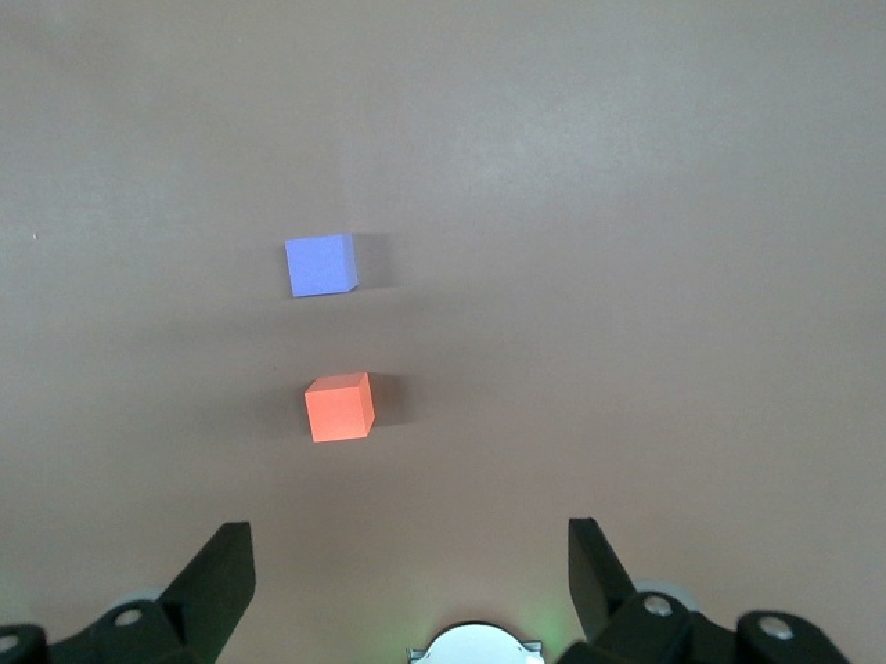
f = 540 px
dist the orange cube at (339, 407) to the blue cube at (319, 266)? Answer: 6.2 inches
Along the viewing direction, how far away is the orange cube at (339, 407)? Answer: 23.4 inches
